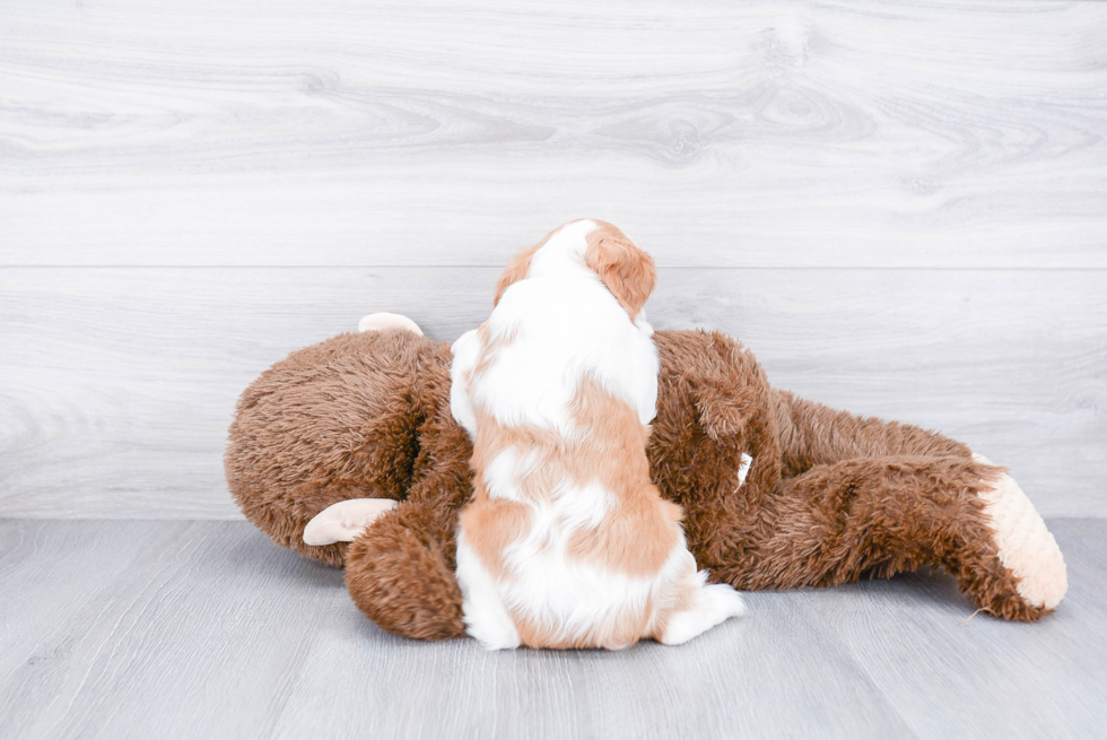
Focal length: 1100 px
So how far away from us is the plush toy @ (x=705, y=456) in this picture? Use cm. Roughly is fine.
Relative to the camera, the plush toy @ (x=705, y=456) sits at a depth of 73 centimeters.
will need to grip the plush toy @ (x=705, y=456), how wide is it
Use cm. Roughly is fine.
The real width of the plush toy @ (x=705, y=456) is roughly 24 centimeters.
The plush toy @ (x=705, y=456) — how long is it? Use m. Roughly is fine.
At its longest, the plush toy @ (x=705, y=456) measures roughly 0.55 meters.
